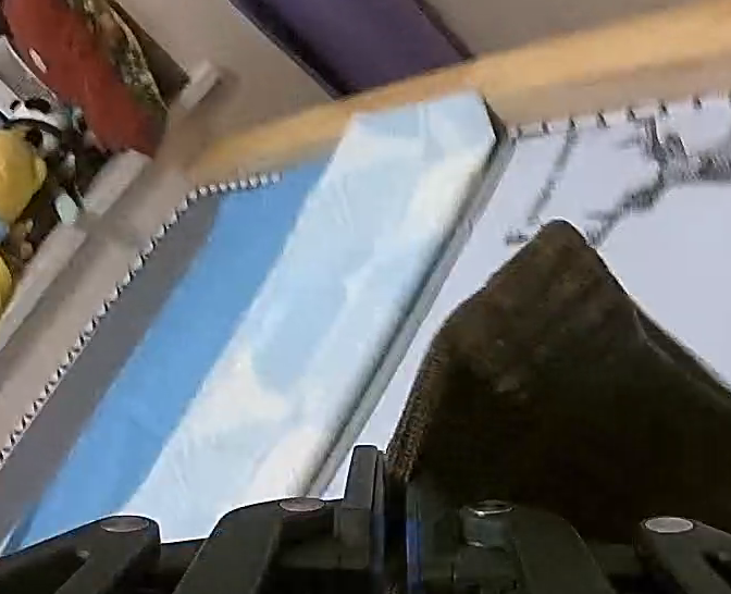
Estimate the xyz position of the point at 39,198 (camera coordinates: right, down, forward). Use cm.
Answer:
(-57.5, -17.1, 135.9)

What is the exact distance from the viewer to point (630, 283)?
505 mm

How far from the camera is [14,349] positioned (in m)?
1.228

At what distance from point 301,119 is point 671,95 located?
23.67 inches

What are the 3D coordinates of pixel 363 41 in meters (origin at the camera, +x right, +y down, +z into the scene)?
(-0.005, -0.390, 1.215)

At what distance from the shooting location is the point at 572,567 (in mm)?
82

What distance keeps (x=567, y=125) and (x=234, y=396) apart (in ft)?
1.313

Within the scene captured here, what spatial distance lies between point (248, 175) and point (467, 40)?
0.416 meters

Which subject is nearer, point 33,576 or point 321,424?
point 33,576

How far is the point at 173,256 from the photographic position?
1239 mm

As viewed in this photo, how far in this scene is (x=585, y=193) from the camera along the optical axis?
604 mm

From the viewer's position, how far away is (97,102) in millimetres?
1312

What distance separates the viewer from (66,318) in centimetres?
127.6

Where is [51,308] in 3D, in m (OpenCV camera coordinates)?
(-0.509, 0.020, 1.264)

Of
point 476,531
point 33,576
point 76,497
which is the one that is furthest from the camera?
point 76,497

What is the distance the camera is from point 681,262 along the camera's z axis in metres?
0.485

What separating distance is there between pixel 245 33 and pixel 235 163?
10.73 inches

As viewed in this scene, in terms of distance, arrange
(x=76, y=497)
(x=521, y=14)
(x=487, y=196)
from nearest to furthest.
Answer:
(x=487, y=196)
(x=76, y=497)
(x=521, y=14)

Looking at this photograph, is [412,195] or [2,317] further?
[2,317]

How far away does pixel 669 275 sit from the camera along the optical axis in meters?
0.486

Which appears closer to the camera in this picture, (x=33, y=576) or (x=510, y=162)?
(x=33, y=576)

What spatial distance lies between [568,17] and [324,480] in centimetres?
83.6
